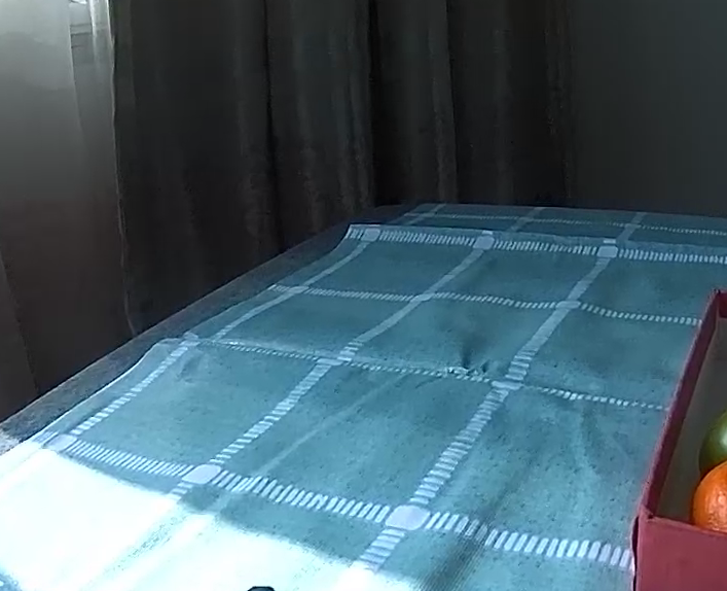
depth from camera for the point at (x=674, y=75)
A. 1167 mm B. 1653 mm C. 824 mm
A
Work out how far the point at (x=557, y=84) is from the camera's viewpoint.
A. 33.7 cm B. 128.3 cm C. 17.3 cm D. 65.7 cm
B
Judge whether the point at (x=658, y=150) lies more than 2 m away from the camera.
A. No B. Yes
A
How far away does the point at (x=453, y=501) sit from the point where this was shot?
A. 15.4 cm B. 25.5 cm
B
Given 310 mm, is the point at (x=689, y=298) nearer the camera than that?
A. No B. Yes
A
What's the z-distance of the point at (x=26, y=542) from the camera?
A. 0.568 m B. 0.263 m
B
